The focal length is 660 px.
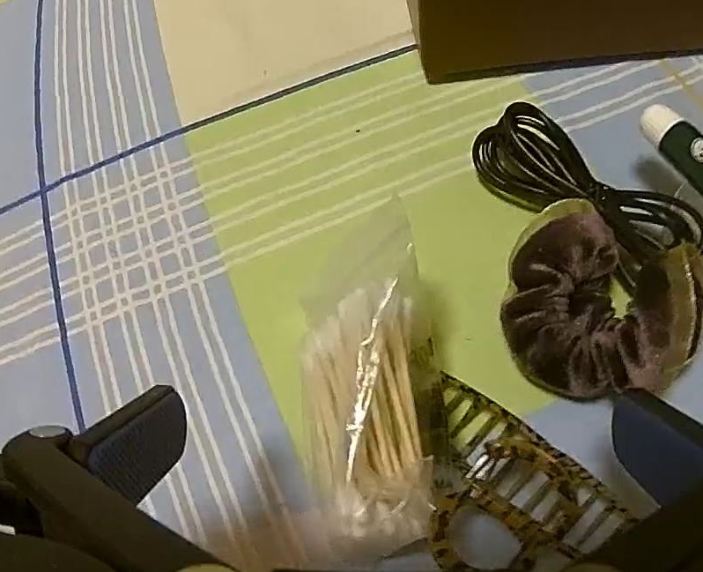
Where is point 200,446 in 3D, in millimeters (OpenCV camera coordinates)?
(-52, 55, 217)

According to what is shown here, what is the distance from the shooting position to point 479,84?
274mm

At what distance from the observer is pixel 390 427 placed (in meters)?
0.175

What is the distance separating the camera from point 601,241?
0.632ft

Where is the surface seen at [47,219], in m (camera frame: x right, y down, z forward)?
(-0.135, -0.027, 0.269)

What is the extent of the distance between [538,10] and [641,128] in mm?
69

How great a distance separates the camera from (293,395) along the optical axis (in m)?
0.222

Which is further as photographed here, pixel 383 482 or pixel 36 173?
pixel 36 173

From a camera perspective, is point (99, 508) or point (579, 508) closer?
point (99, 508)

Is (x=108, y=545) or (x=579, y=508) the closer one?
(x=108, y=545)

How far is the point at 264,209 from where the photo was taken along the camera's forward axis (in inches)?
10.16

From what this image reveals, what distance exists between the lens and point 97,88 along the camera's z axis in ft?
0.984

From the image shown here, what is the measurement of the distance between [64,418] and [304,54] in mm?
191

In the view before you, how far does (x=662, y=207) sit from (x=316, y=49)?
6.85 inches

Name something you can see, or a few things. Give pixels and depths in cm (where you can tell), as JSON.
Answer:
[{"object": "black cable", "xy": [554, 175]}, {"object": "brown scrunchie", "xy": [589, 308], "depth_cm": 19.6}]

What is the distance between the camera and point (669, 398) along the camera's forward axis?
20.1 cm

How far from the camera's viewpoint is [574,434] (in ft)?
0.660

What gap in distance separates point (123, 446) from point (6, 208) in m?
0.212
